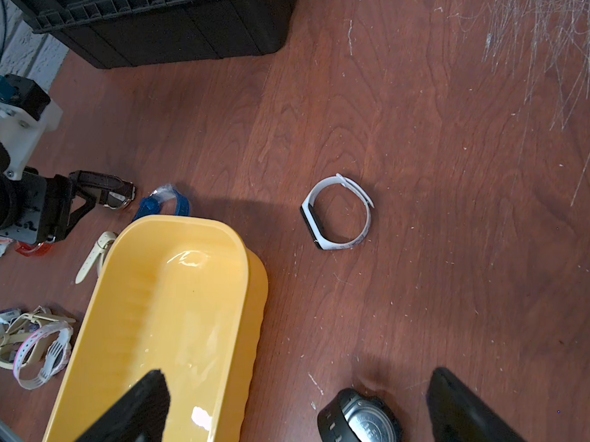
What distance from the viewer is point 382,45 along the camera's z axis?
32.8cm

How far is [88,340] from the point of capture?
0.27m

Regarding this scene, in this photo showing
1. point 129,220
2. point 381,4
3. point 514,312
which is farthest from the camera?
point 129,220

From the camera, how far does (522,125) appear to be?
25.1cm

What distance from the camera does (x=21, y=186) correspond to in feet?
1.00

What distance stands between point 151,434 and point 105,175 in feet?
1.16

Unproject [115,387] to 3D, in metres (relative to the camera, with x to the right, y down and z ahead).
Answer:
(-0.175, 0.151, 0.292)

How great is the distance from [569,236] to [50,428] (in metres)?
0.43

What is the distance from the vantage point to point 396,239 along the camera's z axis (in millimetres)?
261

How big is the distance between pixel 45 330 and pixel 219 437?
0.840 ft

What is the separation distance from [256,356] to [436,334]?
154mm

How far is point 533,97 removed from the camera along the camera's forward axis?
0.835ft

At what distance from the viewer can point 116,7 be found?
37.6 centimetres

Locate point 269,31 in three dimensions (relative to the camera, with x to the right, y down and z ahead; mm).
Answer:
(-31, -215, 362)

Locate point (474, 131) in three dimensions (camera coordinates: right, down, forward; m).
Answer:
(0.162, -0.075, 0.264)

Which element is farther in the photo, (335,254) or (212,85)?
(212,85)

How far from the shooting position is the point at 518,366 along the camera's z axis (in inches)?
8.06

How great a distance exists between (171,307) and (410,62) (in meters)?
0.35

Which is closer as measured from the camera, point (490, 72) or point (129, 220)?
point (490, 72)

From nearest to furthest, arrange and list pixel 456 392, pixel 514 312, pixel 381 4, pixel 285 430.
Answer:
pixel 456 392 → pixel 514 312 → pixel 285 430 → pixel 381 4

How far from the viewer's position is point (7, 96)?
0.914ft

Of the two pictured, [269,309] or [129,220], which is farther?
[129,220]

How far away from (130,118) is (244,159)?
228 mm
